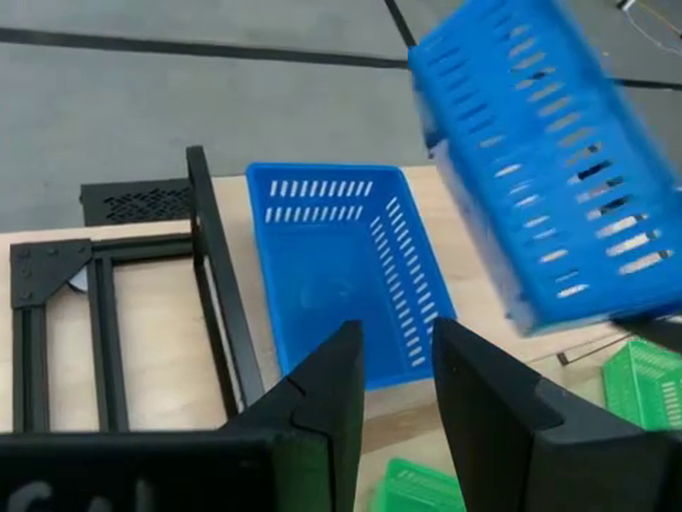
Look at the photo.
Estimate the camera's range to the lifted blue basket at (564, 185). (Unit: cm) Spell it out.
Twenty-one centimetres
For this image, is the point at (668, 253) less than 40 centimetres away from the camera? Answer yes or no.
Yes
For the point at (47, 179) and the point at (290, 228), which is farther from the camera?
The point at (47, 179)
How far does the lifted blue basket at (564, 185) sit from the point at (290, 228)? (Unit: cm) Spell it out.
Twenty centimetres
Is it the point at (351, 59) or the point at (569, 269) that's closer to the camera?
The point at (569, 269)
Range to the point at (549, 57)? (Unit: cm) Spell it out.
Twenty-two centimetres
